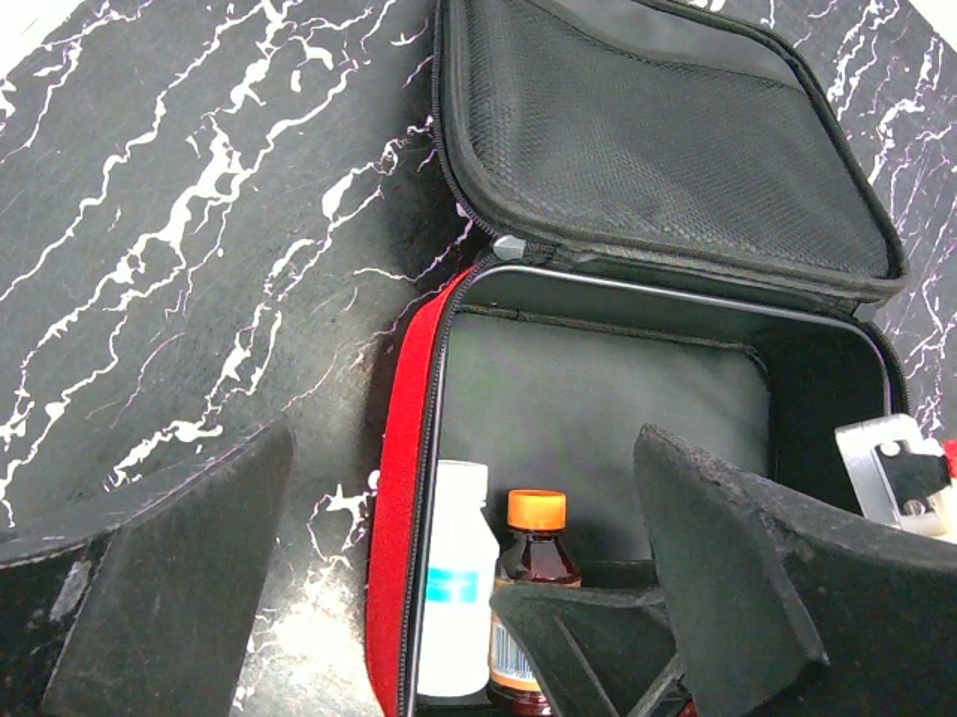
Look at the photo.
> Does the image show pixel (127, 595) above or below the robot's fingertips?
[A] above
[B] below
B
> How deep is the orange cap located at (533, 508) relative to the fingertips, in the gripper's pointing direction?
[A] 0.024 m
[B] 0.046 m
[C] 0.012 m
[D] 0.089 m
B
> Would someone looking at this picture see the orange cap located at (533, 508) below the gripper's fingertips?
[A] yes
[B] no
A
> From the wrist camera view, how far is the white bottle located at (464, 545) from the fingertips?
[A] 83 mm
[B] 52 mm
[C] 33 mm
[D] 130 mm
D
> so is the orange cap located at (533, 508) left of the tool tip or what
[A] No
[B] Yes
A
